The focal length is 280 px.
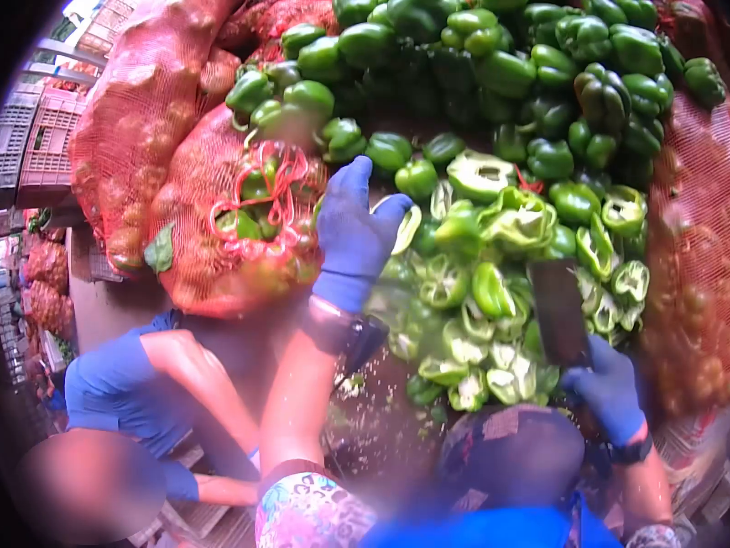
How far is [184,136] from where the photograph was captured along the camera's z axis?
0.41m

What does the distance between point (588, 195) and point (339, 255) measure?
1.226 ft

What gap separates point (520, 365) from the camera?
39.2 centimetres

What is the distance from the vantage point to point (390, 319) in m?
0.49

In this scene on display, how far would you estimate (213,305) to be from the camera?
17.08 inches

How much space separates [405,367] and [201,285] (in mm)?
409

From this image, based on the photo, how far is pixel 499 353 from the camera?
0.43 metres

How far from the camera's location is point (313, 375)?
280 mm

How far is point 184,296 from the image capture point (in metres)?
0.43

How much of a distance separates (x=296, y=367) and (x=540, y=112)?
1.554 feet

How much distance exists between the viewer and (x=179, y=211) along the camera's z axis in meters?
0.42

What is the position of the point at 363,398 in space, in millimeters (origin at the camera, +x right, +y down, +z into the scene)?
(-6, 263, 557)

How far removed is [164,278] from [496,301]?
0.56m

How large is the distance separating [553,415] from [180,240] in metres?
0.59

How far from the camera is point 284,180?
0.45 meters

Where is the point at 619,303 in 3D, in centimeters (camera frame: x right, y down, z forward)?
(44.9, 4.8, 34.5)

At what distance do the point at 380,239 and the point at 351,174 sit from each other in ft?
0.28

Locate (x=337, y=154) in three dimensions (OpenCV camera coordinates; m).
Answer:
(-0.048, -0.195, 0.432)
